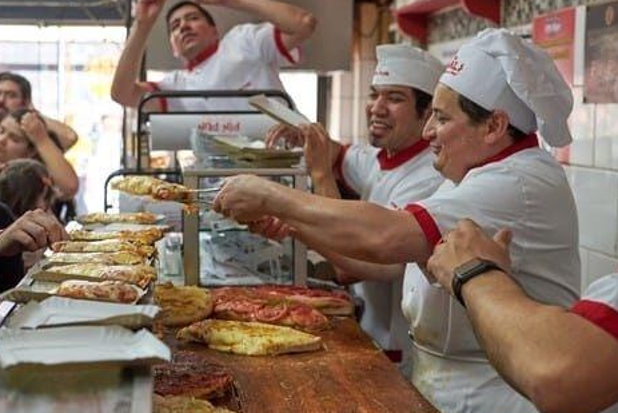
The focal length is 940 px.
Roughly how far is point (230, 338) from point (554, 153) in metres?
1.88

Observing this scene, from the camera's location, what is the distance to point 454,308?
8.38ft

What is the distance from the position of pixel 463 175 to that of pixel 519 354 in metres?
1.10

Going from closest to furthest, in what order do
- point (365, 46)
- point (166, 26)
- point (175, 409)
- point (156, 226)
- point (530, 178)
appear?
point (175, 409) < point (530, 178) < point (156, 226) < point (166, 26) < point (365, 46)

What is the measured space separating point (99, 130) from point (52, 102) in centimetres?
47

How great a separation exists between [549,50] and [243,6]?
55.0 inches

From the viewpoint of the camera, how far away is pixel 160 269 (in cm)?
381

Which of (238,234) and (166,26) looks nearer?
(238,234)

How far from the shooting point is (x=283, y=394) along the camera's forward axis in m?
2.25

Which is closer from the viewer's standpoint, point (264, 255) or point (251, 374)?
point (251, 374)

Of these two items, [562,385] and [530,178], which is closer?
[562,385]

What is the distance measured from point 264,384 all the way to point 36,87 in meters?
5.98

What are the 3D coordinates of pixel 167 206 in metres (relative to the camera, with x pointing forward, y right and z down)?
(3.88, -0.59, 0.00)

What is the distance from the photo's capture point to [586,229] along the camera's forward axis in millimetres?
3624

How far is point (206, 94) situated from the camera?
3.96 meters

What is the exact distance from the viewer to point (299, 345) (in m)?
2.60

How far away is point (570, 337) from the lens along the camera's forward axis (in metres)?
1.50

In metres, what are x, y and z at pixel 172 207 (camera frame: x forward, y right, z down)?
(3.88, -0.56, 0.01)

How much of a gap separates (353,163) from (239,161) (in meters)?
0.92

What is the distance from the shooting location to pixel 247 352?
8.45 feet

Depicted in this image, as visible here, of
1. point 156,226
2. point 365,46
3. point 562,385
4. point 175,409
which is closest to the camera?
point 562,385

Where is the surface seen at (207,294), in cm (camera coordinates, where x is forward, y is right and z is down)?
(304, -33, 29)

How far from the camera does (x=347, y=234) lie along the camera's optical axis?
7.90ft
